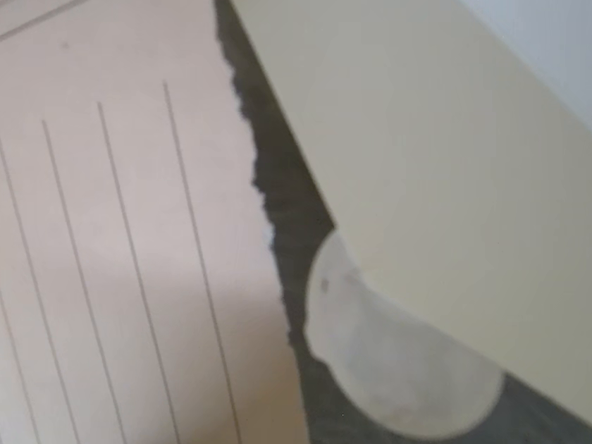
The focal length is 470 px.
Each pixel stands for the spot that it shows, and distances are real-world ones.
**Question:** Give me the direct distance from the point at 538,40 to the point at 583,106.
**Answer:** Roughly 1.3 cm.

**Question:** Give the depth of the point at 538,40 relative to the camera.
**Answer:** Its depth is about 9.7 cm.

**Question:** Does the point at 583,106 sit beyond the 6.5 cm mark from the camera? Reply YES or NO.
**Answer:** YES

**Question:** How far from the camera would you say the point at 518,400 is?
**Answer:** 9.7 cm or so.

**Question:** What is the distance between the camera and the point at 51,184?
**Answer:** Roughly 8.1 cm.

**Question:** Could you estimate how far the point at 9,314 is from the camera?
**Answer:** 8.6 cm.

